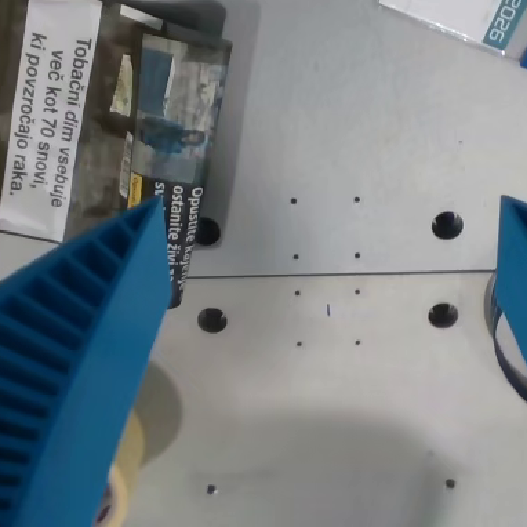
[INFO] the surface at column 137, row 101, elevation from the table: 2.0 centimetres
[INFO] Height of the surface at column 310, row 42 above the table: 0.0 centimetres
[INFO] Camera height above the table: 43.3 centimetres
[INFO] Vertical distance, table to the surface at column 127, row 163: 1.5 centimetres
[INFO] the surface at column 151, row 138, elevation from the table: 3.0 centimetres
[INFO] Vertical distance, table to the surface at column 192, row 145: 3.4 centimetres
